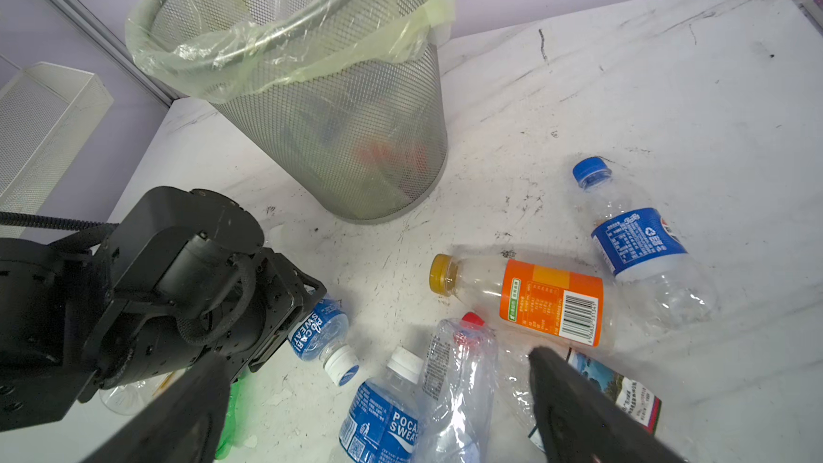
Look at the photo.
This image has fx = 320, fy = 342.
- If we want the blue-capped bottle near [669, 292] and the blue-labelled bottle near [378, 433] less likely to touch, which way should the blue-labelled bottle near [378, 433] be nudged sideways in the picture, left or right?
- left
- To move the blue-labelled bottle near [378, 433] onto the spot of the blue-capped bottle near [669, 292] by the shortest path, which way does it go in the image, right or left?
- right
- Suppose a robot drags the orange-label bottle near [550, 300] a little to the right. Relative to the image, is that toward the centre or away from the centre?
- away from the centre
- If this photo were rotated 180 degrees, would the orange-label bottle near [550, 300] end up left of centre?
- yes
